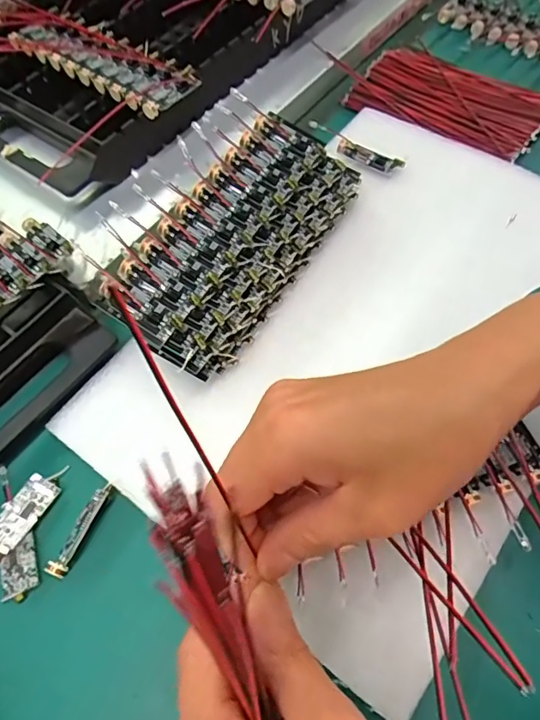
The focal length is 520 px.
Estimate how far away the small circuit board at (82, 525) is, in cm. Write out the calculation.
Edge pixels: (112, 484), (51, 576)
Physical size ≈ 5.4 cm
Apparent size = √((112 − 51)² + (576 − 484)²) = 110 px
Depth = focal length × physical size / apparent size = 520 × 5.4 / 110 = 25.5 cm
